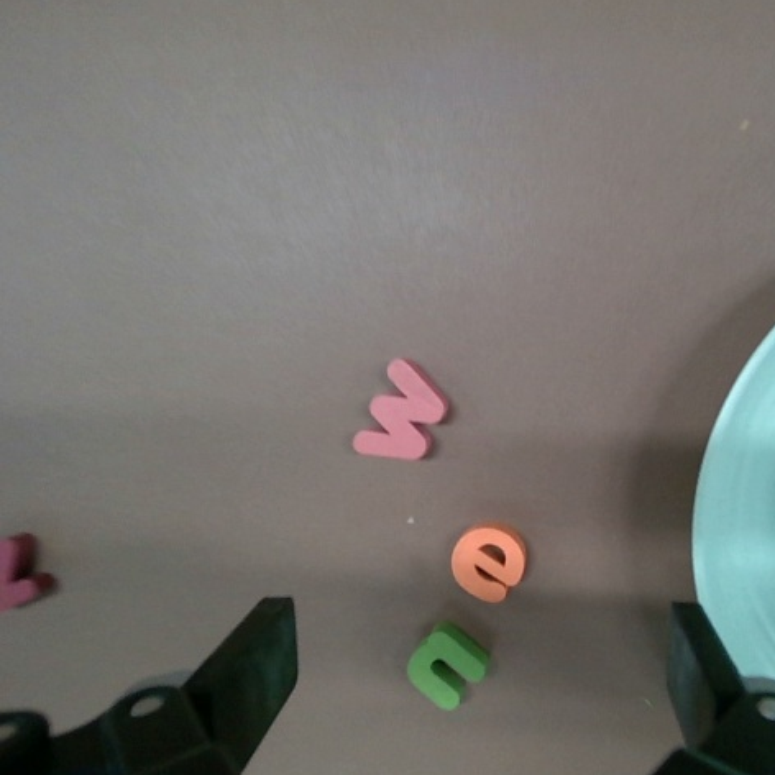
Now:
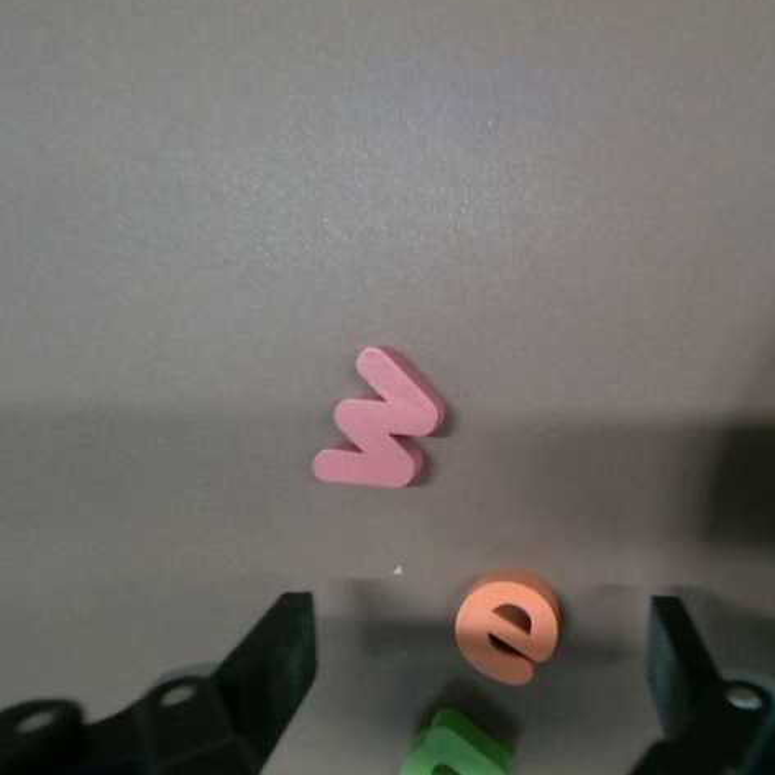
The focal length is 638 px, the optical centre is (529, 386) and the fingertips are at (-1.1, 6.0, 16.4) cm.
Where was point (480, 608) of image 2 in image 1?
[469, 547]
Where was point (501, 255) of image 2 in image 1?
[492, 294]
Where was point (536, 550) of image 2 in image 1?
[510, 507]
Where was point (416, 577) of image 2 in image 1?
[423, 524]
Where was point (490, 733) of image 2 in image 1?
[474, 636]
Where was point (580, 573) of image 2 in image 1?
[542, 524]
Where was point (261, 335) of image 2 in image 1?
[316, 347]
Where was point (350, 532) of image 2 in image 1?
[377, 492]
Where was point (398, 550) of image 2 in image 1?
[411, 505]
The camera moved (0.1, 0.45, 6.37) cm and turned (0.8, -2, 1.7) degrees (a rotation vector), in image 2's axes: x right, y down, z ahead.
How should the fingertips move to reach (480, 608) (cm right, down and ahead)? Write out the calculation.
In image 1: (469, 547)
Lens distortion: small
Corrected for the turn = (469, 547) rotated by (-0.8, 2, -1.7) degrees = (496, 557)
Disparity in y = 557 - 608 = -51 px
Pixels from centre = 557 - 386 = 171 px
Depth = (focal length * move down - pixels from centre * move ahead) / disparity = (638 * 0.45 - 171 * 6.37) / (-51) = (287.1 - 1089.27) / (-51) = -802.17 / (-51) = 15.7 cm
Right of the camera = (x - centre x) * depth / focal length = (480 - 529) * 15.7 / 638 = -1.2 cm
Down from the camera = (y - centre y) * depth / focal length = (608 - 386) * 15.7 / 638 = 5.5 cm
From the fingertips = (right, down, depth) - fingertips = (-1.2, 5.5, 15.7) - (-1.1, 6.0, 16.4) = (-0.1, -0.5, -0.7) cm
Between the fingers? yes
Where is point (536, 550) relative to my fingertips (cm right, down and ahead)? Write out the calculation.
In image 1: (510, 507)
Lens distortion: small
Corrected for the turn = (510, 507) rotated by (-0.8, 2, -1.7) degrees = (536, 516)
Disparity in y = 516 - 550 = -34 px
Pixels from centre = 516 - 386 = 130 px
Depth = (focal length * move down - pixels from centre * move ahead) / disparity = (638 * 0.45 - 130 * 6.37) / (-34) = (287.1 - 828.1) / (-34) = -541 / (-34) = 15.9 cm
Right of the camera = (x - centre x) * depth / focal length = (536 - 529) * 15.9 / 638 = 0.2 cm
Down from the camera = (y - centre y) * depth / focal length = (550 - 386) * 15.9 / 638 = 4.1 cm
From the fingertips = (right, down, depth) - fingertips = (0.2, 4.1, 15.9) - (-1.1, 6.0, 16.4) = (1.3, -1.9, -0.5) cm
Between the fingers? no
